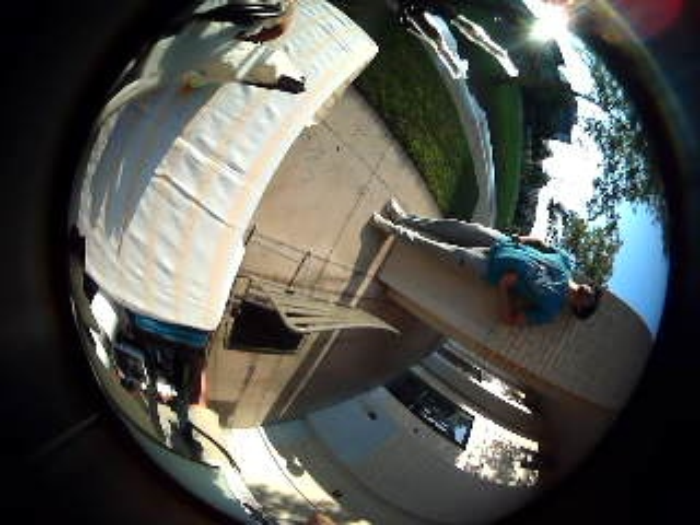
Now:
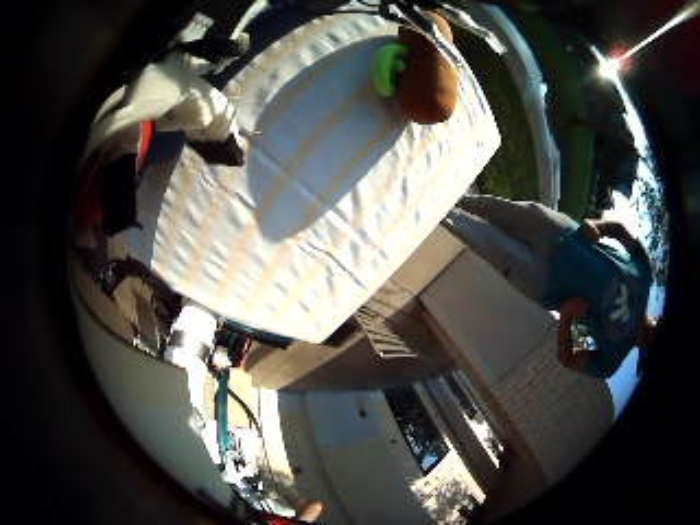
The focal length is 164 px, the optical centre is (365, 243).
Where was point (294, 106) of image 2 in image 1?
out of view
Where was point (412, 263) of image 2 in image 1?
[356, 242]
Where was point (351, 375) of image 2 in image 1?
[342, 382]
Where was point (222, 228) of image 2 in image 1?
out of view
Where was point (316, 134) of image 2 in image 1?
out of view
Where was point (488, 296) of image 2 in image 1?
hidden
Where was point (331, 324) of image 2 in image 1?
[209, 295]
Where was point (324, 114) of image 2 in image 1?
out of view
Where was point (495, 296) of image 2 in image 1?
hidden
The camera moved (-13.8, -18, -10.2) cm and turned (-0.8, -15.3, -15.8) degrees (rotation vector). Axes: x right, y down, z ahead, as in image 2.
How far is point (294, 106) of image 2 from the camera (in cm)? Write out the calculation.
In image 1: out of view, so can't triangulate
Depth ≈ 16.2 cm
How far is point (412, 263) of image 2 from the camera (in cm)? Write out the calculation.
In image 1: (356, 242)
Lens distortion: small
Without the rotation = (356, 242) rotated by (0.8, 15.3, 15.8) degrees = (401, 243)
Parallax in y = 243 - 263 = -20 px
Pixels from centre = 243 - 243 = 0 px
Depth = (focal length · move down - pixels from centre · move ahead) / parallax = (164 · (-18) - 0 · (-10.2)) / (-20) = (-2952 - 0) / (-20) = -2952 / (-20) = 147.6 cm
